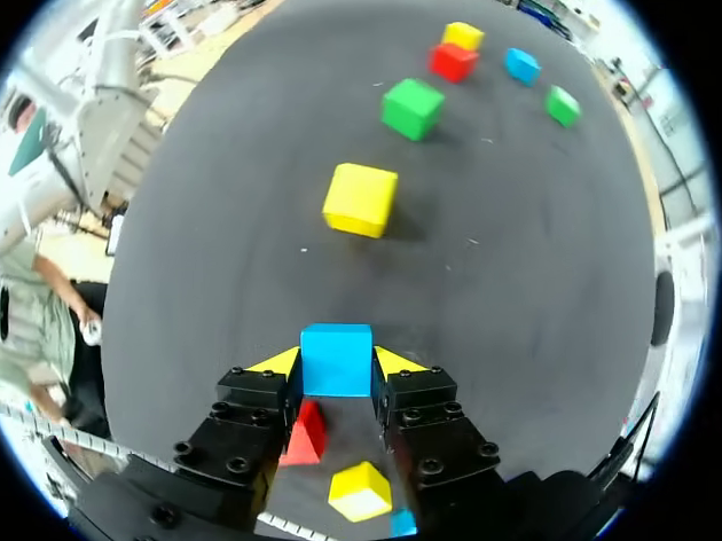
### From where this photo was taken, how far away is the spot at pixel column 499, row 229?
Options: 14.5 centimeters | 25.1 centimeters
14.5 centimeters

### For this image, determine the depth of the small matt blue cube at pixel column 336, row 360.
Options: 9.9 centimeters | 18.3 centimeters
9.9 centimeters

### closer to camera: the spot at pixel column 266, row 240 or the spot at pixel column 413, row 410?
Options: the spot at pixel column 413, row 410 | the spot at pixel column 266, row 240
the spot at pixel column 413, row 410

